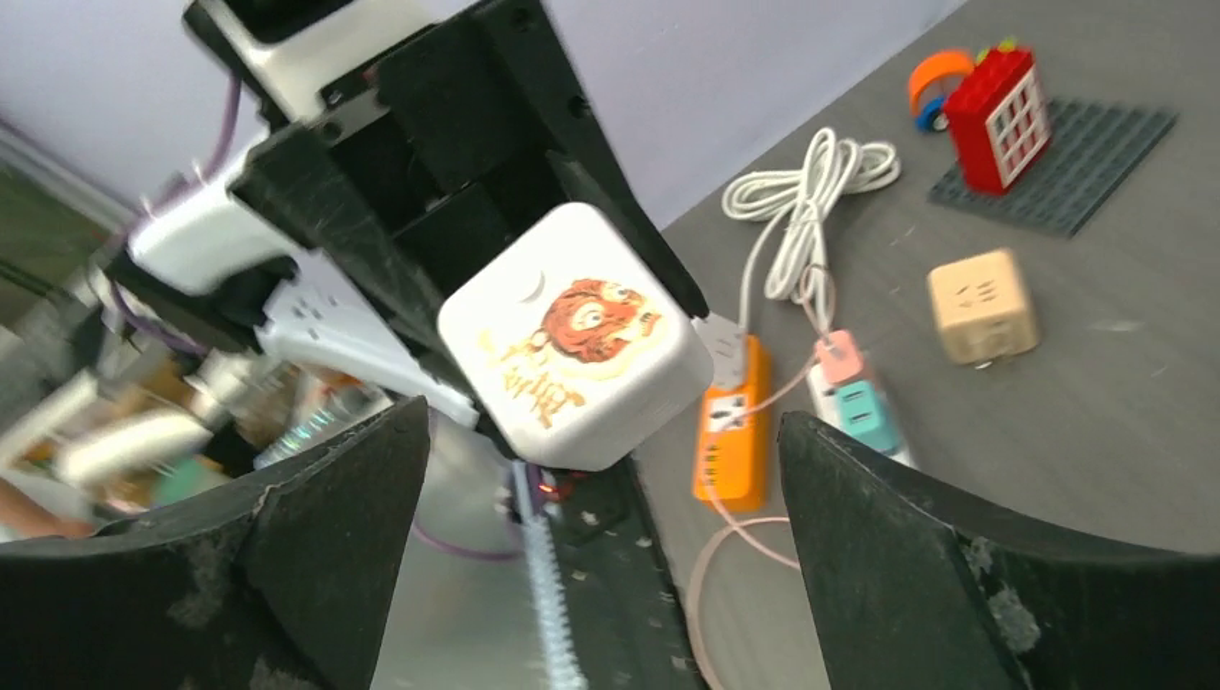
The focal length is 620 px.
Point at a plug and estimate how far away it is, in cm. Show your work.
Pixel: (976, 286)
Edges: (968, 258), (995, 359)
Size in the image = sqrt((995 - 968)^2 + (359 - 258)^2) = 105 px
Real size ≈ 7.7 cm
Distance = focal length * real size / size in the image = 620 * 7.7 / 105 = 45.5 cm
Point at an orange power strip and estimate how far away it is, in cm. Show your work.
Pixel: (734, 463)
Edges: (700, 421), (768, 425)
Size in the image = sqrt((768 - 700)^2 + (425 - 421)^2) = 68 px
Real size ≈ 5.8 cm
Distance = focal length * real size / size in the image = 620 * 5.8 / 68 = 52.9 cm
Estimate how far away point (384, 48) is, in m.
0.21
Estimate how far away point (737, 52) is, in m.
0.75
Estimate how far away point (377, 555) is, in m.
0.12
